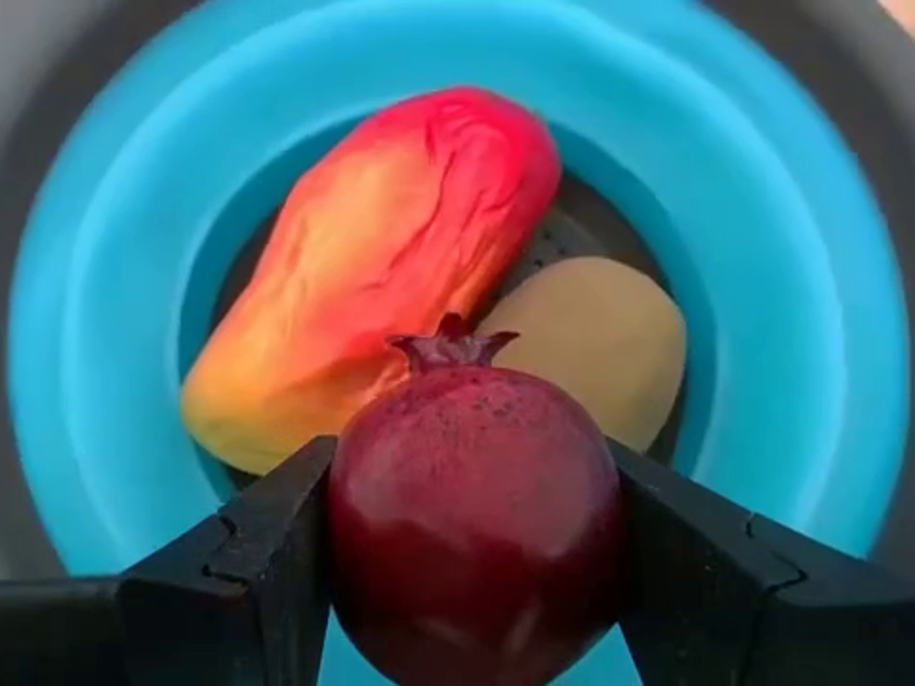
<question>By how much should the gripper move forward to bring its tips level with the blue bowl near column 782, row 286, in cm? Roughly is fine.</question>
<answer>~4 cm</answer>
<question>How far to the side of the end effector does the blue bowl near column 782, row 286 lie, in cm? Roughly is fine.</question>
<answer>8 cm to the right</answer>
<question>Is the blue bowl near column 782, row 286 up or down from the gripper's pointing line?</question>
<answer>up</answer>
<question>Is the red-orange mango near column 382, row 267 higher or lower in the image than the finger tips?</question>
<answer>higher</answer>
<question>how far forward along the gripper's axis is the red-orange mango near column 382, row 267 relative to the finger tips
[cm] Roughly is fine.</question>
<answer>~4 cm</answer>
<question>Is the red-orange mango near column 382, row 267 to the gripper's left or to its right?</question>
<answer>left</answer>
